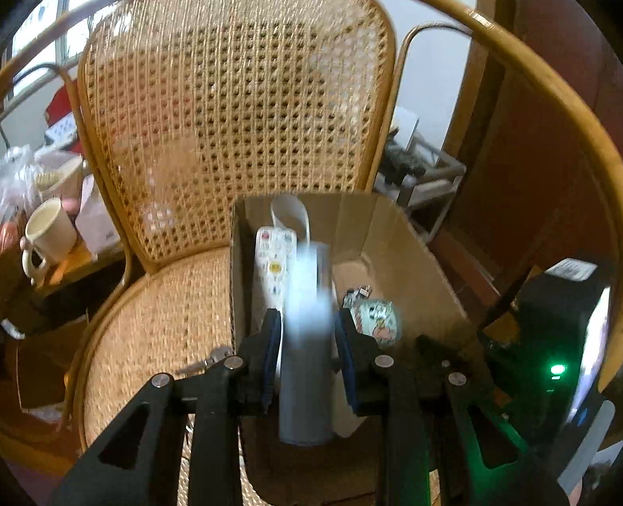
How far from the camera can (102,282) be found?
0.38 meters

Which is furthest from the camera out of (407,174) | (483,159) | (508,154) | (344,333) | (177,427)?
(483,159)

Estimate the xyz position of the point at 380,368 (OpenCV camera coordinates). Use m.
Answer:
(0.024, 0.040, 0.075)

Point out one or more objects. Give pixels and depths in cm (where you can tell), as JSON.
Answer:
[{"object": "cardboard box", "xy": [411, 252], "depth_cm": 21.2}, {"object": "pale grey-white cylinder", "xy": [307, 343], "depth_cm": 10.3}, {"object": "cream mug", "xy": [46, 231]}, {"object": "rattan chair seat", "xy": [161, 323], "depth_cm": 24.2}]

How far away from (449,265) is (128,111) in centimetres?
113.2

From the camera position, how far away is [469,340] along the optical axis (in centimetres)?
14.0

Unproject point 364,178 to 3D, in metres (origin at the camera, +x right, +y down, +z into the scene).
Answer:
(0.067, -0.093, 0.292)

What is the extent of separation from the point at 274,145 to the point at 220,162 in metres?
0.07

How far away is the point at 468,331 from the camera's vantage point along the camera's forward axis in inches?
5.58

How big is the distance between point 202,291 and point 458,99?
36.28 inches

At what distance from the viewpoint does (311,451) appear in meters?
0.17

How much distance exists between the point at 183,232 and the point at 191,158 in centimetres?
10.1

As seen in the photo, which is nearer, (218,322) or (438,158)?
(218,322)

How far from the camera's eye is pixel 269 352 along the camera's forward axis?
0.09 metres

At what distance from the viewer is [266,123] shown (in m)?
0.24

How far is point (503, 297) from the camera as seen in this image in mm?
834

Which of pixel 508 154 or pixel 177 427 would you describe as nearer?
pixel 177 427

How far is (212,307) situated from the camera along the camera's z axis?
26.6 cm
